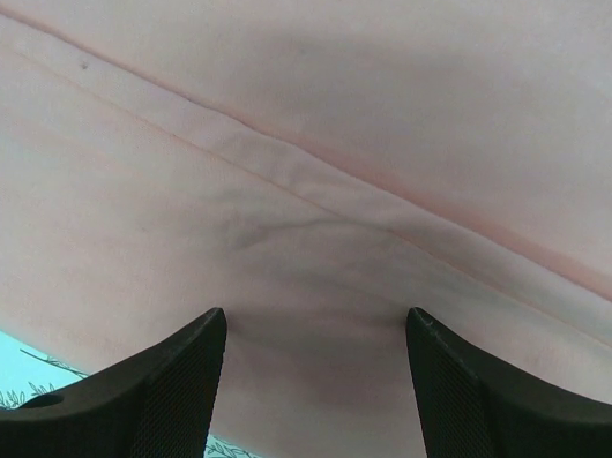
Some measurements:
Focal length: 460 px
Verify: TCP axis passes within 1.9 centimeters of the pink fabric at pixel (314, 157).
no
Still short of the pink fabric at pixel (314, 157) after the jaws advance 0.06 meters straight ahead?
no
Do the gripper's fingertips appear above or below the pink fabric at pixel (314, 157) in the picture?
below
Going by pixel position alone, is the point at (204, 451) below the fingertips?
yes
